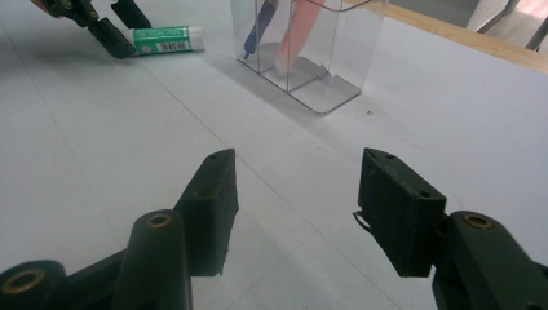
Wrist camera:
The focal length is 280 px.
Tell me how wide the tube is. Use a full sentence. To grasp the tube, the gripper must open about 2.6 centimeters.
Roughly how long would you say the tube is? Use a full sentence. Taking its longest dimension, the tube measures about 7.2 centimeters.
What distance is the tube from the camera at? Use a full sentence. In this image, the depth of the tube is roughly 29.1 centimeters.
